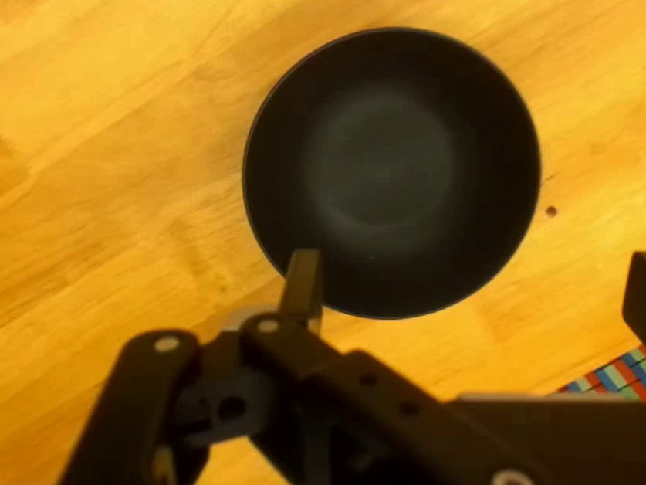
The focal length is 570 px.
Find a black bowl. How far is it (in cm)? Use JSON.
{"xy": [384, 161], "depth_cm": 39.9}
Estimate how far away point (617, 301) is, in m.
0.459
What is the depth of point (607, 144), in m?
0.414
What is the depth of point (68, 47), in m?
0.361
